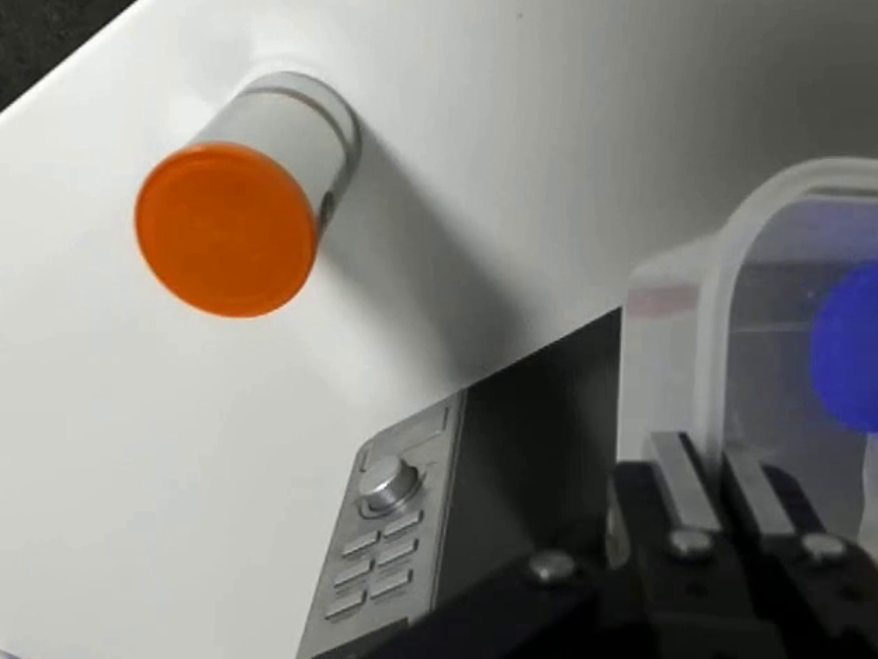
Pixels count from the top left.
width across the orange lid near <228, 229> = 8 cm
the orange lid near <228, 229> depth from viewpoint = 40 cm
